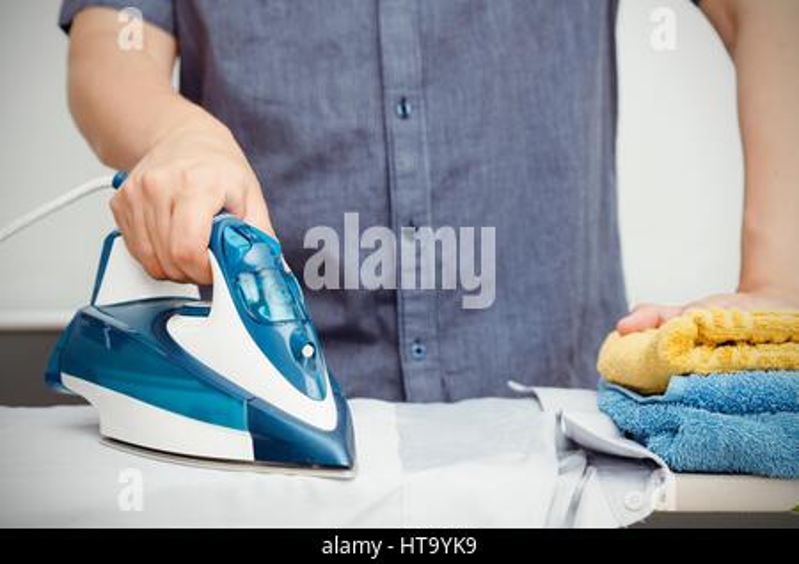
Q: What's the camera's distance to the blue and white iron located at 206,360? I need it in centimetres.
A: 125.4 cm.
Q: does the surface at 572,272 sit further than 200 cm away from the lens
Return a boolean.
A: False
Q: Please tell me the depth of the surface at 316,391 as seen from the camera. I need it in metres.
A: 1.230 m.
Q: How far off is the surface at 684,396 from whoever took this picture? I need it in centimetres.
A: 120.0 cm.
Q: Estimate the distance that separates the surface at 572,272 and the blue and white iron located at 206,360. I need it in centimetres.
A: 52.5 cm.
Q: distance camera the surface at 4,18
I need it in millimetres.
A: 1740 mm.
